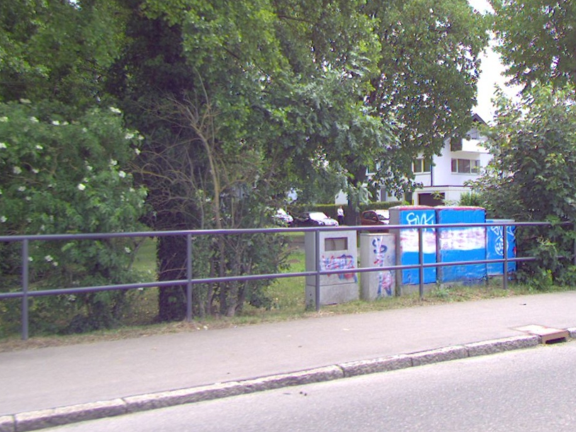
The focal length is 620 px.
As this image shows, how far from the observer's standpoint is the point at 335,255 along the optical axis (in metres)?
9.62

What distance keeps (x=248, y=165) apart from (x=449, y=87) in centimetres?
2217

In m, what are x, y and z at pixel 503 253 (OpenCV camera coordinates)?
(3.77, 0.63, 10.74)

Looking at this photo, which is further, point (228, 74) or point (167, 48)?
point (167, 48)

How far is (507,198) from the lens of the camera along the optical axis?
40.8 ft

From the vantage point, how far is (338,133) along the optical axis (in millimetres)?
9347

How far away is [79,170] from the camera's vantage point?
766 cm

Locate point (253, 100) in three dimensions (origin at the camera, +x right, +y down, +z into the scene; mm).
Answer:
(-488, -1596, 8859)

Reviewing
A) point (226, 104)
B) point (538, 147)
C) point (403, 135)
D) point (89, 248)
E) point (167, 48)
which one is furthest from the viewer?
point (403, 135)

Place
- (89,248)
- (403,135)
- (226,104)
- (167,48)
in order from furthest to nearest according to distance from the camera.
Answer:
(403,135) → (167,48) → (226,104) → (89,248)

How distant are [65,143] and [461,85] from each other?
83.5 ft

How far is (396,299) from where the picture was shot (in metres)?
9.46

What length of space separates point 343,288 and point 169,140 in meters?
3.56

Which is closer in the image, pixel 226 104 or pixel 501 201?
pixel 226 104

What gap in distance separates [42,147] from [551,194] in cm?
883

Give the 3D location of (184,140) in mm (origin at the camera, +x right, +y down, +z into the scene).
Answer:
(-1567, -1103, 9398)

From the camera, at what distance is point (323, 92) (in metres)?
9.06

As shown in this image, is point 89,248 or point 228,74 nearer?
point 89,248

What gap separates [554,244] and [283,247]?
17.2 feet

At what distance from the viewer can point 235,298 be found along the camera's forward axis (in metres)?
9.10

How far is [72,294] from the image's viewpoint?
7.90 meters

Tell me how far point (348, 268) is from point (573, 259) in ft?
15.0

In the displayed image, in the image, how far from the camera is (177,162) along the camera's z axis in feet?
29.8
